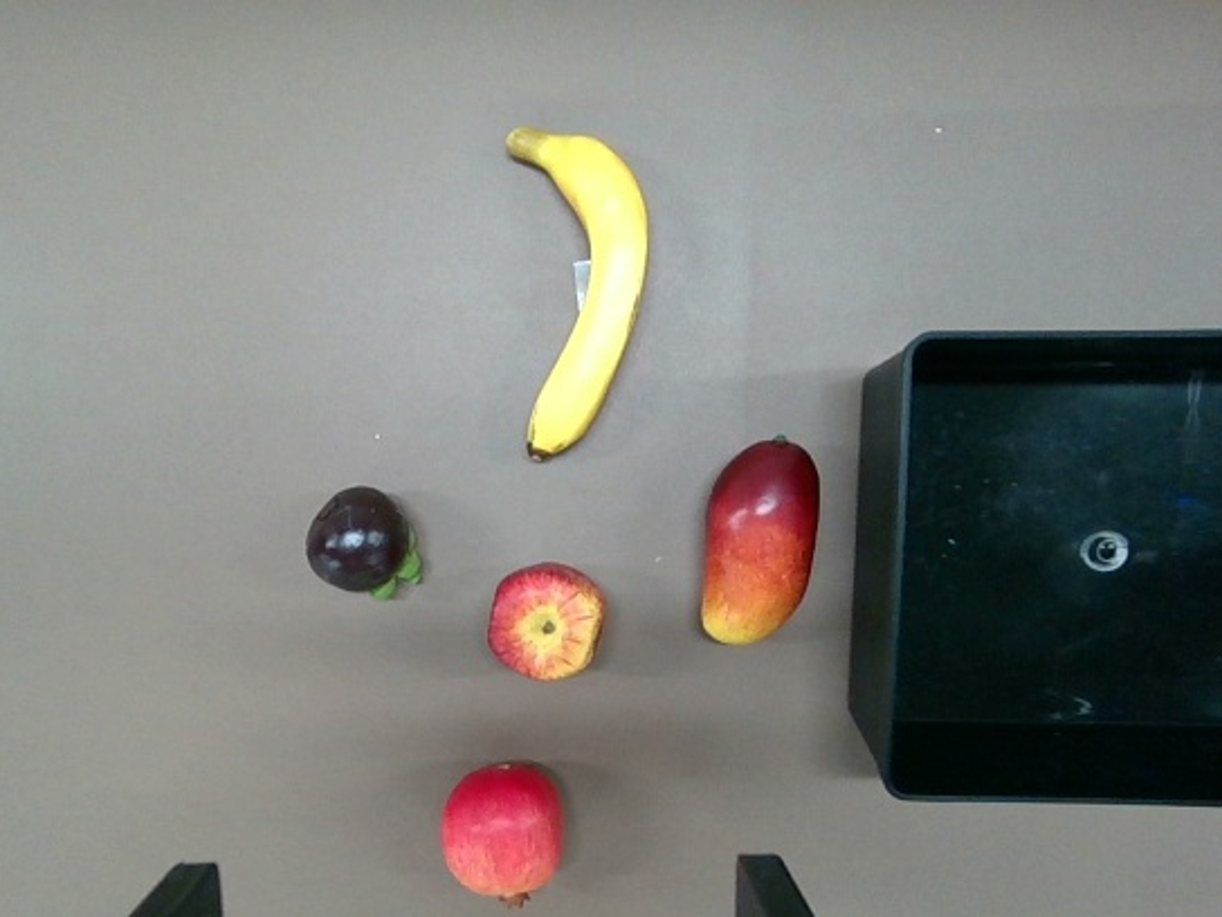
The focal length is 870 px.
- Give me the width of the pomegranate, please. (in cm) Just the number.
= 7.4
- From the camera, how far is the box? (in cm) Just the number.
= 42.2
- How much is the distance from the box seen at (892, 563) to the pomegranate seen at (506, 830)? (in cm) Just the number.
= 26.0
